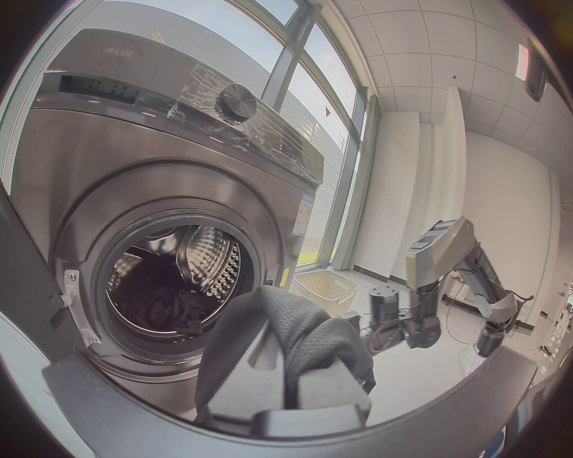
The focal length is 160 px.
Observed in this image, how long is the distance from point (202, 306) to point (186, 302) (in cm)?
5.4

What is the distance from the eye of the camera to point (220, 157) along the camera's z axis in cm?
20.3

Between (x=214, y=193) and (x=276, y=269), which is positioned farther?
(x=276, y=269)

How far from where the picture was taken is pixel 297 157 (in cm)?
31.6

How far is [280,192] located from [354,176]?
7.006ft

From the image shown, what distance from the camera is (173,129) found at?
0.14 metres

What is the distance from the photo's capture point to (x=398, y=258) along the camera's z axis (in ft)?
6.66

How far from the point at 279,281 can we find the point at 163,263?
1.237 feet

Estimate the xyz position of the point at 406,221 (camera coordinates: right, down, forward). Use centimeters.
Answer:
(177.6, -11.4, 192.3)

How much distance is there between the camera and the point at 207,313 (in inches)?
14.41

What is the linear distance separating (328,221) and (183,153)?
2018 millimetres

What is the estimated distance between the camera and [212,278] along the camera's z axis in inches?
22.75

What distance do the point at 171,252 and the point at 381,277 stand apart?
8.218ft

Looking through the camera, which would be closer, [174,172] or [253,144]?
[174,172]

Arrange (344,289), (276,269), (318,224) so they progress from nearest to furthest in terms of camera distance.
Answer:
(276,269) → (344,289) → (318,224)

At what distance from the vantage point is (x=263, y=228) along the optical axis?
1.050ft

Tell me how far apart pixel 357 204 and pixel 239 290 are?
2.06m

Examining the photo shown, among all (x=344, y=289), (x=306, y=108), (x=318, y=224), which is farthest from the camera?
(x=318, y=224)

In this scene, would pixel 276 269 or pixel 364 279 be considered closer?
pixel 276 269

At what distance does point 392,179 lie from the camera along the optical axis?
79.21 inches

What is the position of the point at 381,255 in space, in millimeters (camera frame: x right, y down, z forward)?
(1420, 391, 2061)

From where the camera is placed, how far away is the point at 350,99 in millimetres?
1697

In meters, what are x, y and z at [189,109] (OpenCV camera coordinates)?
(-0.120, -0.148, 0.142)
